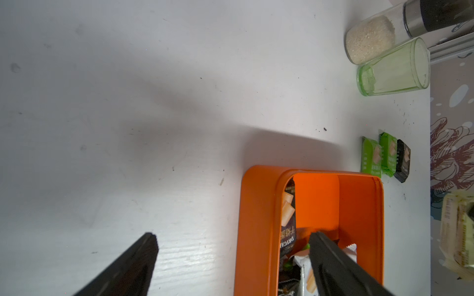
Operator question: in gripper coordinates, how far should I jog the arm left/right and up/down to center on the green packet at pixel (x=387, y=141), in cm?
The in-plane displacement from the gripper axis to the green packet at pixel (x=387, y=141) amounts to 30.9 centimetres right and 5.6 centimetres down.
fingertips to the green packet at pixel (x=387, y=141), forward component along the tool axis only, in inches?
9.4 inches along the approach axis.
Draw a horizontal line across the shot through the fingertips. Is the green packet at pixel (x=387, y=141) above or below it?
The green packet at pixel (x=387, y=141) appears above the fingertips in the shot.
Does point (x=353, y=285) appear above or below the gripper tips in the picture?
In the picture, point (x=353, y=285) is below the gripper tips.
